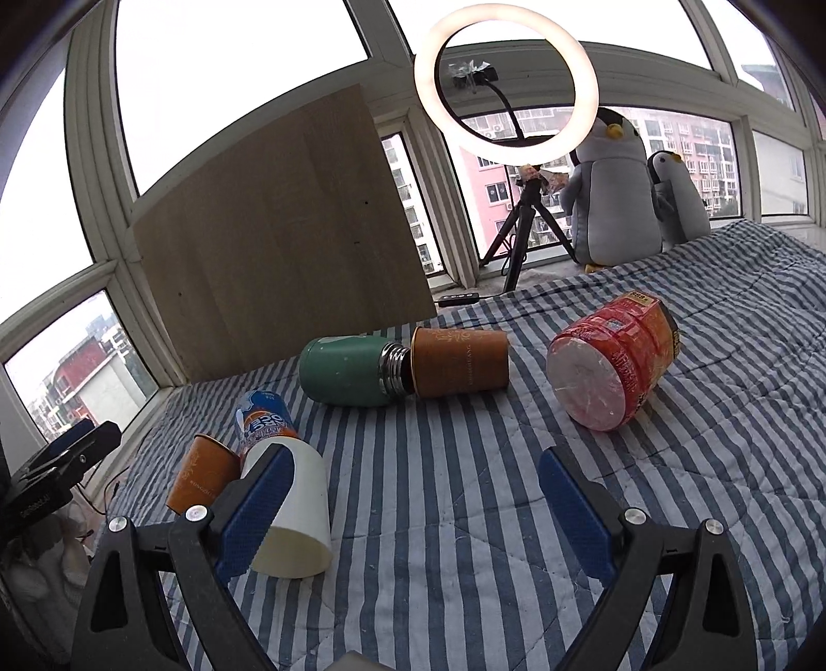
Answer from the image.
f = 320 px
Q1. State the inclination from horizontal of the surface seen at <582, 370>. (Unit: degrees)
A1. 89

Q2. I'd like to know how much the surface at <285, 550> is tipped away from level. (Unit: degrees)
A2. 88

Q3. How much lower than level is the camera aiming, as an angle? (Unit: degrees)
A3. 27

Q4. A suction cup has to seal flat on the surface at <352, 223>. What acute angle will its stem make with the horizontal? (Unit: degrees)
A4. 9

